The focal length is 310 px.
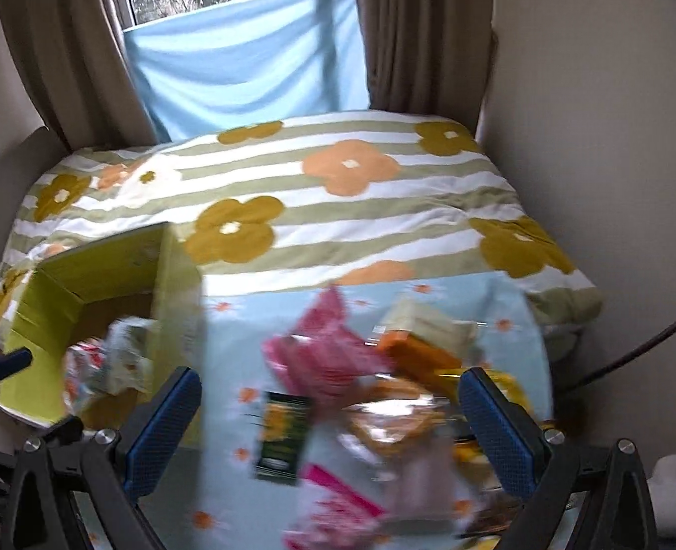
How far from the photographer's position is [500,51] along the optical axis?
818 millimetres

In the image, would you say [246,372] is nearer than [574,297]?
Yes

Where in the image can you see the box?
[59, 302]

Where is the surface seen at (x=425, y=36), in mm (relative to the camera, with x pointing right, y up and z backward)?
(351, 942, -894)

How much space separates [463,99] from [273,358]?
4.220 feet

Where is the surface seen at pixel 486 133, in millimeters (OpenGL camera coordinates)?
(648, 617, -1115)

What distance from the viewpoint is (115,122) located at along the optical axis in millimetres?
1073

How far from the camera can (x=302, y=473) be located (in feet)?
0.897

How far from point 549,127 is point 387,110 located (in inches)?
27.53

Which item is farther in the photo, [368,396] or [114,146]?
[114,146]

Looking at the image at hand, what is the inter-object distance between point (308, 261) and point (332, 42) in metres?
1.070

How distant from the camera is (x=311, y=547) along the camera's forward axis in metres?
0.196

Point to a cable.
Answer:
[650, 342]

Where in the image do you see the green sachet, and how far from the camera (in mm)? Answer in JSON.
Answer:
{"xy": [283, 437], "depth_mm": 290}

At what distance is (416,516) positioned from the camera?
0.727 ft

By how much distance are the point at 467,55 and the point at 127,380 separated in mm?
1432

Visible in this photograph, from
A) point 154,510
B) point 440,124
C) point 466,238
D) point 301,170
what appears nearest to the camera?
point 154,510

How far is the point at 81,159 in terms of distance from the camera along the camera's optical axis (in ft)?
3.184

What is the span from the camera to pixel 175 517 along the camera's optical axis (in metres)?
0.231

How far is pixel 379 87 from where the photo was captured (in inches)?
43.27
